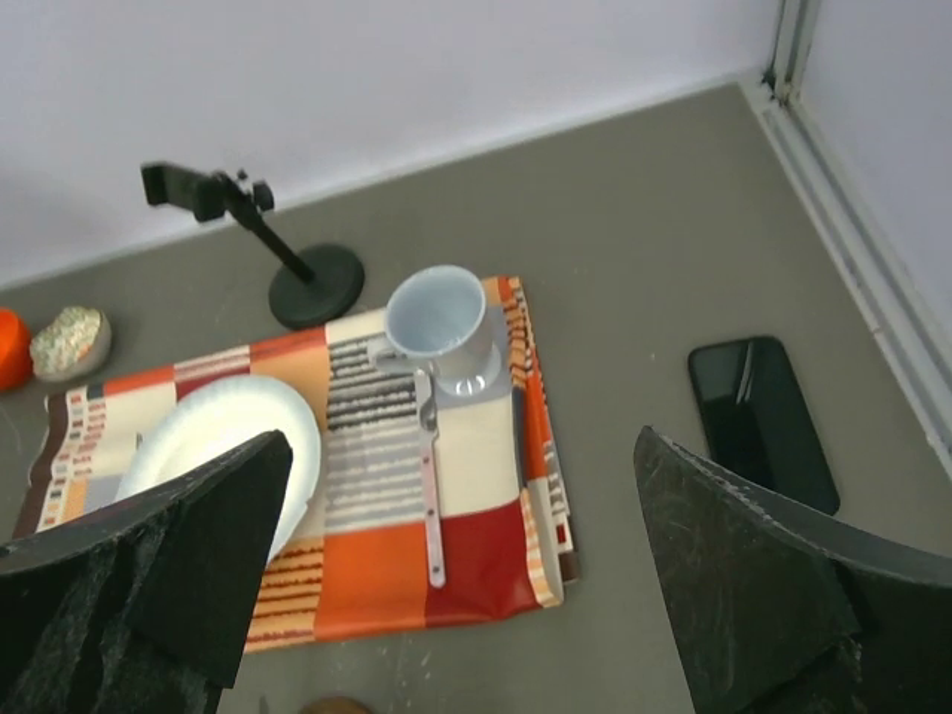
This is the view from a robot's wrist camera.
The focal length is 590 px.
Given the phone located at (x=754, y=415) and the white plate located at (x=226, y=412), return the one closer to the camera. the phone
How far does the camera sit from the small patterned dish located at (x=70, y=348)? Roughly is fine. around 67 cm
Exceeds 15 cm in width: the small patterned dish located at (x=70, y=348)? no
